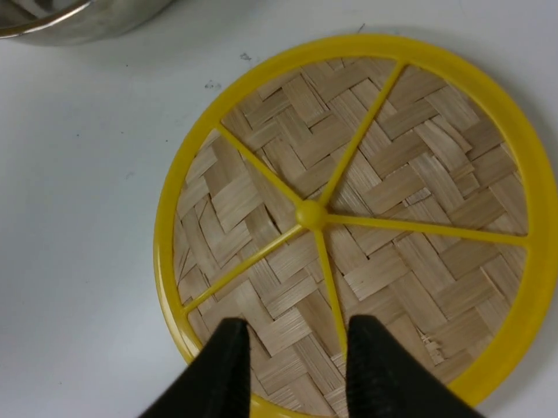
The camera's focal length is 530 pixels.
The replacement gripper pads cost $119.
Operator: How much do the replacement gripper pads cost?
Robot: $119
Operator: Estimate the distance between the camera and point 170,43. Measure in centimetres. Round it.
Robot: 37 cm
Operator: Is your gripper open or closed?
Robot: Open
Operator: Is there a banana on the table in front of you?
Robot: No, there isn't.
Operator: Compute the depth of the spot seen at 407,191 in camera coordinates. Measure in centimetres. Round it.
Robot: 27 cm
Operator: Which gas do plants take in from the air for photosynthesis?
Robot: Carbon dioxide
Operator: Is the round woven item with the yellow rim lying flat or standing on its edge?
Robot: It is lying flat on the pale surface.
